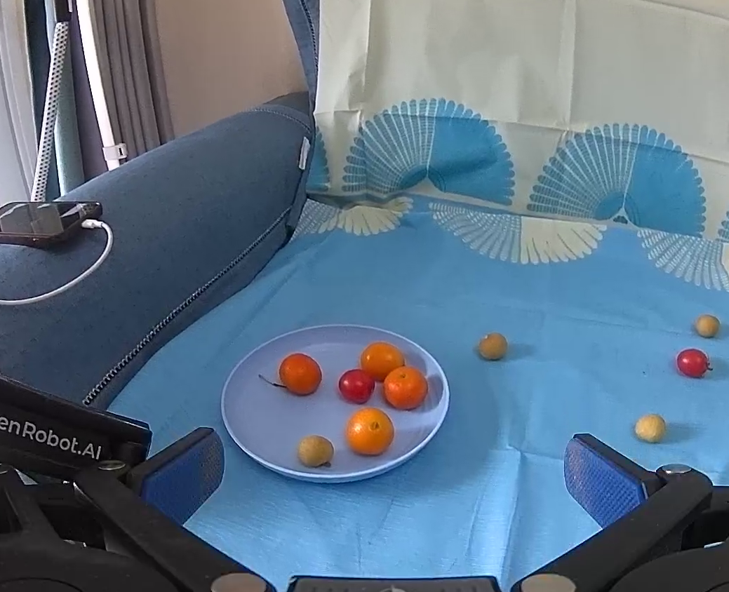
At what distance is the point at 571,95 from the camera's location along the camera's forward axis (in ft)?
2.148

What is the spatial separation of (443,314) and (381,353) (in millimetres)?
125

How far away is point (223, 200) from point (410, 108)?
0.306m

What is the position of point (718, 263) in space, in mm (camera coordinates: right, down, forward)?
(474, -48, 592)

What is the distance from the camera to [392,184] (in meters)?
0.774

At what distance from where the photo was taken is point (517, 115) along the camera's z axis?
686 mm

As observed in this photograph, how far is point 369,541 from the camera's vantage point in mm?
336

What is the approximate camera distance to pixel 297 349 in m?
0.507

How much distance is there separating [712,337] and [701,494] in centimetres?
52.5

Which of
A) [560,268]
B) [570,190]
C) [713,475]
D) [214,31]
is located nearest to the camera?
[713,475]

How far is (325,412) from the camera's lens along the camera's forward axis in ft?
1.450

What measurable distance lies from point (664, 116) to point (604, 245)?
0.210 meters

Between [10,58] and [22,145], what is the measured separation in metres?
0.206

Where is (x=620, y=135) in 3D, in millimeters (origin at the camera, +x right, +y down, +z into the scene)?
(354, -229, 650)

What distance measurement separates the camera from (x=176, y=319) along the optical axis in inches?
21.13

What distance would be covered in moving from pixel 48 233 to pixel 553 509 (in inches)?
18.79

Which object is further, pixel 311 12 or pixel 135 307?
pixel 311 12

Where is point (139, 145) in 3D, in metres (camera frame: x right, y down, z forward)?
(-0.492, -0.328, 1.038)

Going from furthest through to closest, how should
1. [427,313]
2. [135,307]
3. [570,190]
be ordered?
[570,190] > [427,313] > [135,307]

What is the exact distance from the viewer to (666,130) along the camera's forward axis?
2.047 ft

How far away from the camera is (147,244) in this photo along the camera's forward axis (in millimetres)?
500

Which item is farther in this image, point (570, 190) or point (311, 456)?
point (570, 190)

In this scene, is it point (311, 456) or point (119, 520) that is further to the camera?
point (311, 456)
